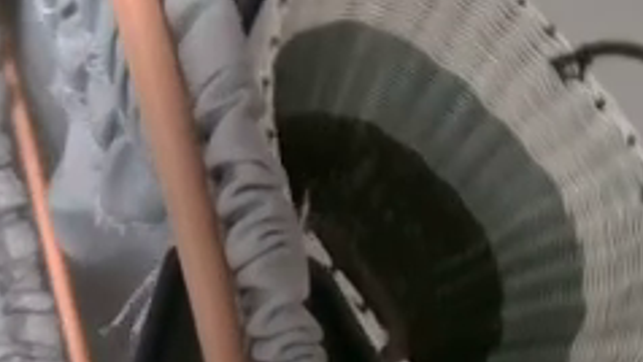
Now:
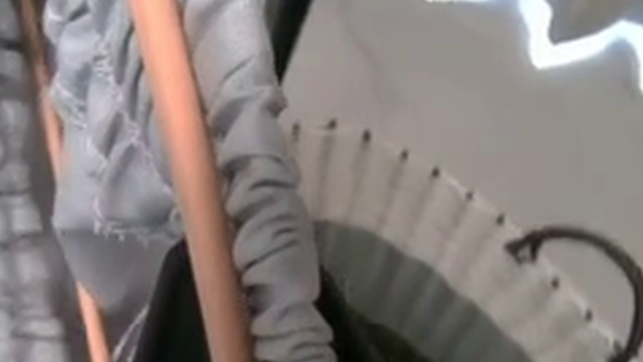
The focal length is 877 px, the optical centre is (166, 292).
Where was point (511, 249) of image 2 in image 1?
[557, 65]
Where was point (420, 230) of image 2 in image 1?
[459, 40]
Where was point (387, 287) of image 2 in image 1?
[415, 103]
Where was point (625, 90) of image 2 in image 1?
out of view
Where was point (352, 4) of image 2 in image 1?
out of view
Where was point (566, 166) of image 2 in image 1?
out of view
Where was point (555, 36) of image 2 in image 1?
out of view
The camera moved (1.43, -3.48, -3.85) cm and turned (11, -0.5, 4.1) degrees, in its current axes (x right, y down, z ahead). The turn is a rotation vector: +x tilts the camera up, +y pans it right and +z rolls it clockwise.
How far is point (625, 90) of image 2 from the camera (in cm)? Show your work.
In image 1: out of view, so can't triangulate
Depth ~ 146.6 cm
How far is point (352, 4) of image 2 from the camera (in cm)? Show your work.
In image 1: out of view, so can't triangulate
Depth ~ 146.2 cm
